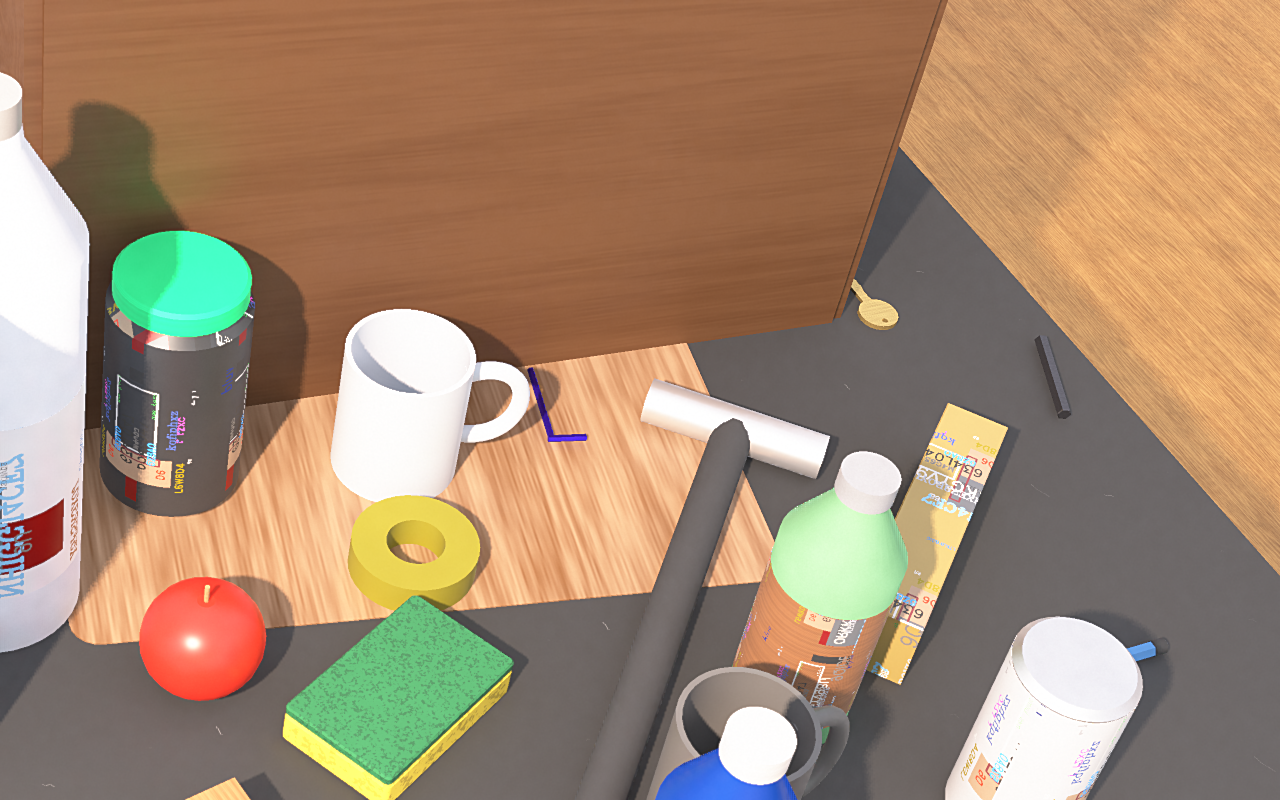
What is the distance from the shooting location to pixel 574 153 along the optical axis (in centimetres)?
120.1

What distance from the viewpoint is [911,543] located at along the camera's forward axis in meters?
1.193

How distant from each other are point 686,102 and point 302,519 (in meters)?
0.315

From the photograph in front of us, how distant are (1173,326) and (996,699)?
5.298 feet

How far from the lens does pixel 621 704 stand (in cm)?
109.8

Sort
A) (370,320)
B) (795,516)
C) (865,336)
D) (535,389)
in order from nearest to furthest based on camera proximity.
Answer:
1. (795,516)
2. (370,320)
3. (535,389)
4. (865,336)

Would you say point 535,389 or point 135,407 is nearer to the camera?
point 135,407

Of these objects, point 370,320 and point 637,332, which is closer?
point 370,320

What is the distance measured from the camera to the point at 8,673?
1068mm

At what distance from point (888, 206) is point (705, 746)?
1.828ft

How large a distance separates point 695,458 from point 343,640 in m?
0.258

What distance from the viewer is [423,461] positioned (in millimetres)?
1183

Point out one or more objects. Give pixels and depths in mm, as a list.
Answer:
- can (1049, 715): 1028 mm

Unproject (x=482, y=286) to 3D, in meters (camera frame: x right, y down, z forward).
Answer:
(-0.091, -0.066, 1.245)

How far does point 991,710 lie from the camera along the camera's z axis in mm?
1065

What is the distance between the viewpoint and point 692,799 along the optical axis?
0.904 metres

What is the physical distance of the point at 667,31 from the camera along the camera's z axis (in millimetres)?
1166

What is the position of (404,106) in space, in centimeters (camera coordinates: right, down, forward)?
(-12.3, -15.4, 112.9)
